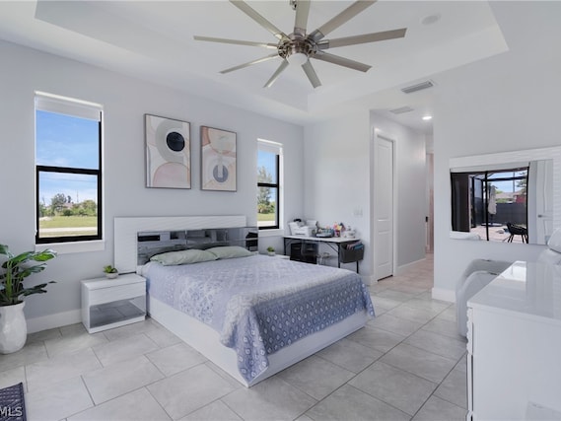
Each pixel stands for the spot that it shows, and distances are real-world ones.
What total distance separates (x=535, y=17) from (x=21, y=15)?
418 centimetres

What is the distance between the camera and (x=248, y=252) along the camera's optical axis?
418 centimetres

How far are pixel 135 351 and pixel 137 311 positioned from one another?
0.76 meters

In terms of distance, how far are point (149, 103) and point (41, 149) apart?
4.24 feet

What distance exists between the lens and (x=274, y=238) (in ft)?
17.1

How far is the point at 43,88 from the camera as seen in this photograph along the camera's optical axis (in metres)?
2.90

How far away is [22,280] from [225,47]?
10.3 ft

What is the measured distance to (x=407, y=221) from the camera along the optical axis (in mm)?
5935

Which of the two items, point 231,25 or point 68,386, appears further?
point 231,25

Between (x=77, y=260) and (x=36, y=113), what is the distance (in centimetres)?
161

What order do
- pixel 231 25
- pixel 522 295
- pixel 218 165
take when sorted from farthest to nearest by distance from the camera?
pixel 218 165, pixel 231 25, pixel 522 295

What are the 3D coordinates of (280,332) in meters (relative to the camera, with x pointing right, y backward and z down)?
(0.00, -2.21, 0.92)

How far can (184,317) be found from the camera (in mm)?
2704

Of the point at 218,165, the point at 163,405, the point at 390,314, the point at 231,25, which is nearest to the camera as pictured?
the point at 163,405

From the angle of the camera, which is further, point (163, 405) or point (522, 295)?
point (163, 405)

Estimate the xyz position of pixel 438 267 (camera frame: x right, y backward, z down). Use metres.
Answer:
(2.10, -4.04, 0.77)

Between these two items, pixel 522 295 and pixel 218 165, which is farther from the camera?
pixel 218 165

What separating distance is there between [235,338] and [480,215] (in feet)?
10.6

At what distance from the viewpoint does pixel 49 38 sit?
8.77ft

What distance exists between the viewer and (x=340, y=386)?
2.09 m

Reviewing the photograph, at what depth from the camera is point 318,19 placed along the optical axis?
285 cm

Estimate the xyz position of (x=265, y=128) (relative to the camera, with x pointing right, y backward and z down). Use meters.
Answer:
(-0.26, -5.06, -1.41)

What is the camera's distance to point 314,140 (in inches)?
220
